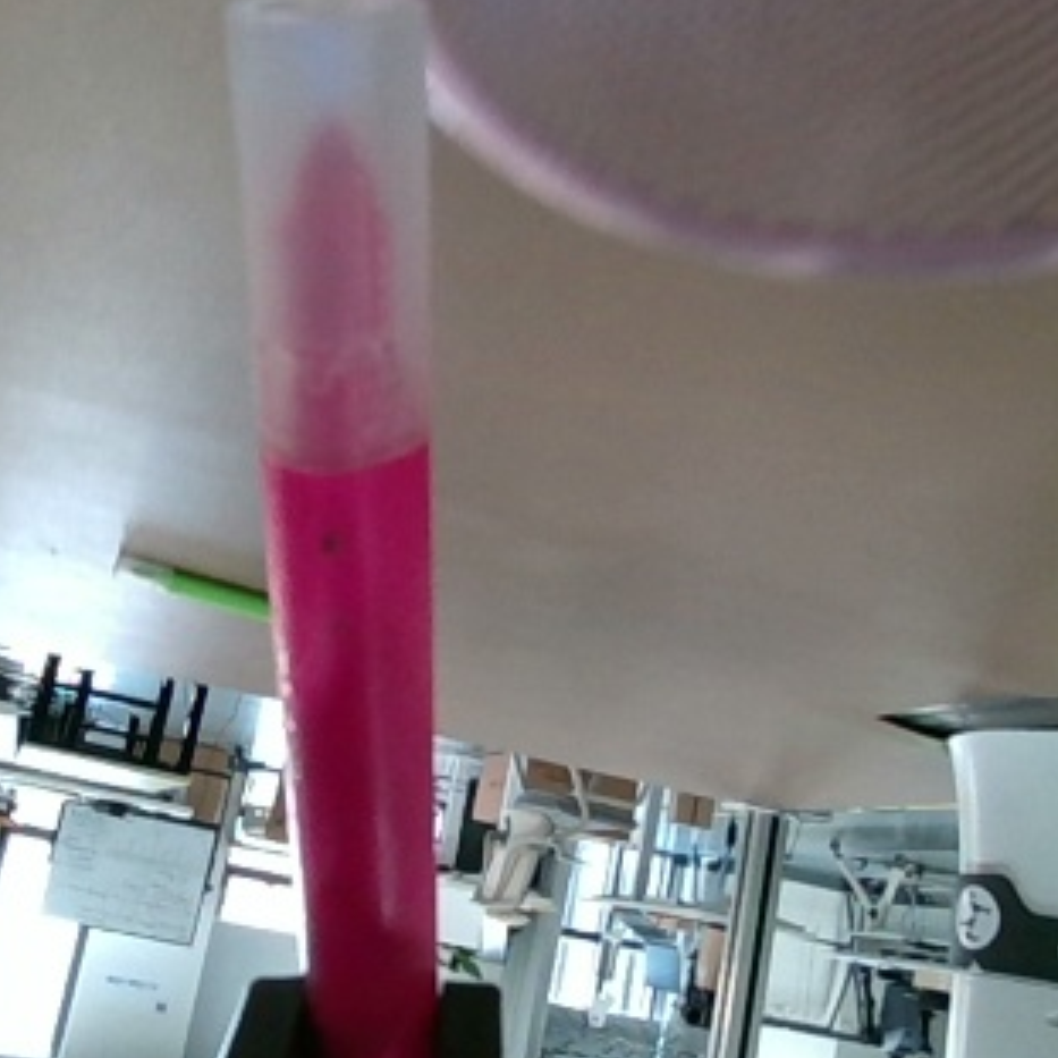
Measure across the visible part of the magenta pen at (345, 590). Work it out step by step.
True size ≈ 1.5 cm
Endpoints: (270, 594), (433, 587)
Size in pixels = √((433 − 270)² + (594 − 587)²) = 163 px
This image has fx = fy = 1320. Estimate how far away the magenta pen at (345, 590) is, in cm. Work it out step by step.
Distance = focal length × true size ÷ size in pixels = 1320 × 1.5 ÷ 163 = 12.1 cm
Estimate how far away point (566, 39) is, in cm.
15.0
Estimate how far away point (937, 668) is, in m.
0.71
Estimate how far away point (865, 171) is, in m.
0.15
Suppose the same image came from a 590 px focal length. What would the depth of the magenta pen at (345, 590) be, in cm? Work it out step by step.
Distance = focal length × true size ÷ size in pixels = 590 × 1.5 ÷ 163 = 5.4 cm
